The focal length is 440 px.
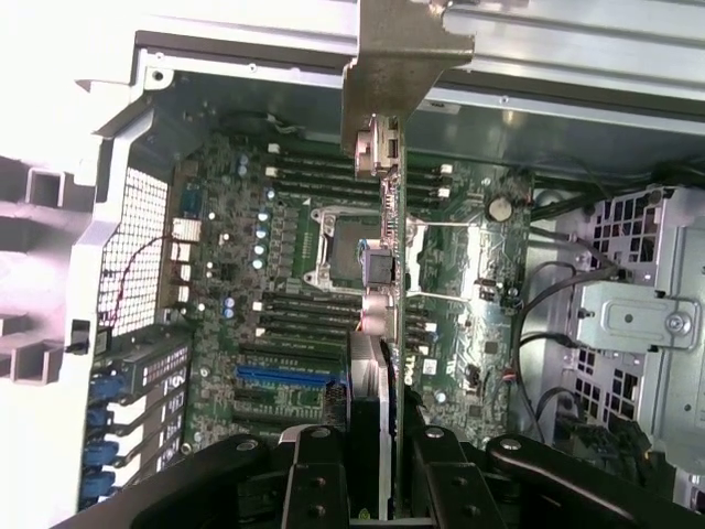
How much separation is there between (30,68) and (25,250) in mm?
168

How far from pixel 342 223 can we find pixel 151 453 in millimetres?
233

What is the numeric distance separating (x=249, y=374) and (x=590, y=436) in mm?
273

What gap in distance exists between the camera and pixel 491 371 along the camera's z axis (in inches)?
15.15

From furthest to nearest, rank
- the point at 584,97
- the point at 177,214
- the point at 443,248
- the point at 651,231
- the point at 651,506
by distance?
the point at 443,248
the point at 177,214
the point at 651,231
the point at 584,97
the point at 651,506

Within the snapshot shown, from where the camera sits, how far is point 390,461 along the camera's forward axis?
0.381 ft

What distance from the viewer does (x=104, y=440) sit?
0.879 feet

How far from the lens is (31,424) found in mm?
397

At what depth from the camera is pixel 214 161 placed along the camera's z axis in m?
0.38

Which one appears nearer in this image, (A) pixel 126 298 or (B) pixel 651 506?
(B) pixel 651 506

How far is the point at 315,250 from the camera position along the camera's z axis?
0.38 metres

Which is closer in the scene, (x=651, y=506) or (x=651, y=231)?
(x=651, y=506)

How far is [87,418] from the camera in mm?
234

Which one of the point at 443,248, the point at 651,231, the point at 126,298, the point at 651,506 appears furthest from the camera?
the point at 443,248

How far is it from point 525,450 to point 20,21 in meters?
0.53

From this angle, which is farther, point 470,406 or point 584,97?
point 470,406

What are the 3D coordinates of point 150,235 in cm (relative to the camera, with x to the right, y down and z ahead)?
(-14.8, -2.5, 31.9)

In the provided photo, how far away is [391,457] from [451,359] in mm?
279

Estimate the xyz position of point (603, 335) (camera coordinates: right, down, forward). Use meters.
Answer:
(0.178, 0.047, 0.305)

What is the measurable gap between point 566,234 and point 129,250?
36.4 centimetres

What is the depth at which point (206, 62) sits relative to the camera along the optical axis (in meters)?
0.23

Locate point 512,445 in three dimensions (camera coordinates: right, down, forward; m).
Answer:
(0.038, 0.042, 0.102)

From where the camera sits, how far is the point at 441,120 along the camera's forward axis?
0.959 ft
